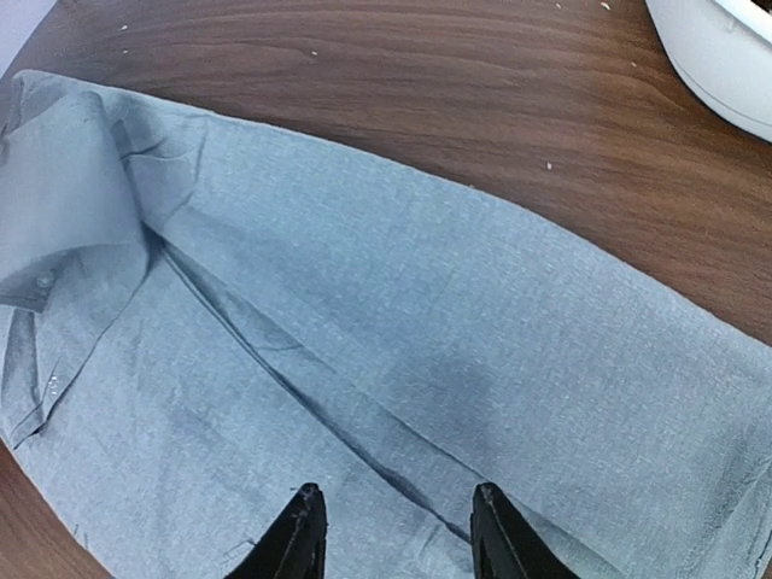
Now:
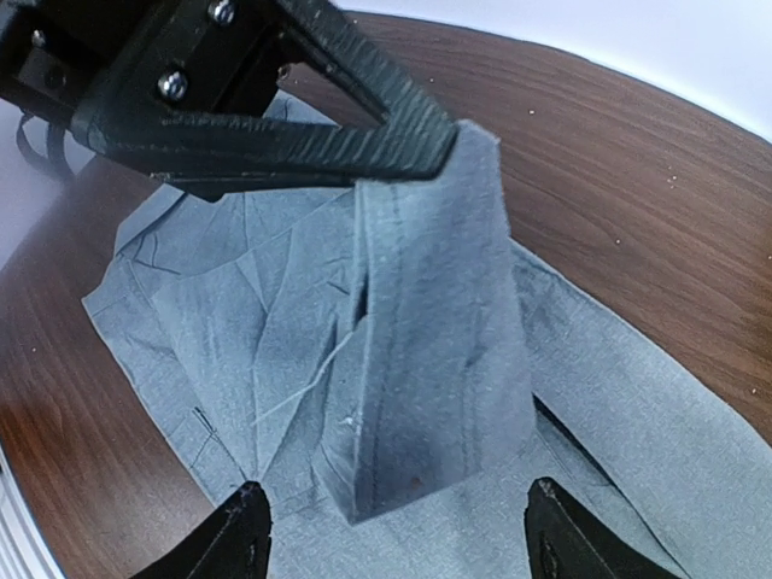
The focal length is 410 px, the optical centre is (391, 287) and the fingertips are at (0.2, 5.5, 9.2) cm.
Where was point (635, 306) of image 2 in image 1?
[329, 112]
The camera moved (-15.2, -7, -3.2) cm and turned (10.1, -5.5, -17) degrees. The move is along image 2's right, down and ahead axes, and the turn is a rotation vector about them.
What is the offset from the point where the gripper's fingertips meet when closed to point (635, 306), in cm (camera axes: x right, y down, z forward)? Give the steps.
Same point in image 1: (329, 112)
Lens distortion: too large to triangulate
Depth by eye ≈ 24.1 cm
Right of the camera ≈ 16.3 cm
Down from the camera ≈ 1.3 cm
From the fingertips = (right, down, depth) - fingertips = (16.3, 1.3, 24.1) - (0.2, 5.5, 9.2) = (16.1, -4.2, 14.9) cm
Between the fingers? no
